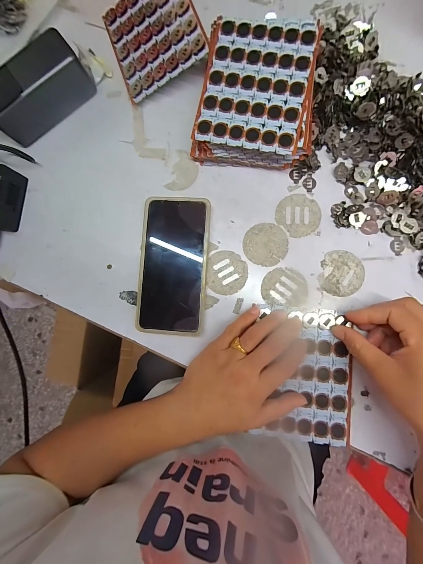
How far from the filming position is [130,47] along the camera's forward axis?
1.018 feet

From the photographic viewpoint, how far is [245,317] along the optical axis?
267 mm

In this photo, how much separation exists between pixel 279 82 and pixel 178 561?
17.05 inches

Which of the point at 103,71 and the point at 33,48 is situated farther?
the point at 103,71

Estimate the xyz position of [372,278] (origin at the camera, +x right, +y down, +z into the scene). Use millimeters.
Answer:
(191, -4, 276)

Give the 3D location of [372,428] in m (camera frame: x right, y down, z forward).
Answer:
(0.183, 0.167, 0.264)

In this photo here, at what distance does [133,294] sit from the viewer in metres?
0.297

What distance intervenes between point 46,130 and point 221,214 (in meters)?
0.266

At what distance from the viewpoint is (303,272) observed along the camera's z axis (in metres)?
0.280

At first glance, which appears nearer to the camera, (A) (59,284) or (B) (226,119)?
(B) (226,119)

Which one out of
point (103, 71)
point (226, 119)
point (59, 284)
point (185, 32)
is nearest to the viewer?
point (226, 119)

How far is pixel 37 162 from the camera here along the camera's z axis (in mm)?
320

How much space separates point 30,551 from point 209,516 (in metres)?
0.146

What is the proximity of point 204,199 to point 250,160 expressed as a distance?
73 millimetres

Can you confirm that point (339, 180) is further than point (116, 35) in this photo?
No

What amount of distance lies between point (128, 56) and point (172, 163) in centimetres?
15.8

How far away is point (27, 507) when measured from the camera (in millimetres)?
213

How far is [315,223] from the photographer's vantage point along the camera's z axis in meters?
0.284

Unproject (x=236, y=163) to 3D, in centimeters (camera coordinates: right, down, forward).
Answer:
(3.1, -14.8, 28.9)

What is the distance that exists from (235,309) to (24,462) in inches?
11.69

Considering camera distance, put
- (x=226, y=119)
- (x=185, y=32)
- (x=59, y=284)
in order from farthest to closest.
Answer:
1. (x=59, y=284)
2. (x=185, y=32)
3. (x=226, y=119)

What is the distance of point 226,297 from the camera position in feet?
0.942

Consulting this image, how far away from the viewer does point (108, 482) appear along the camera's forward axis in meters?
0.261
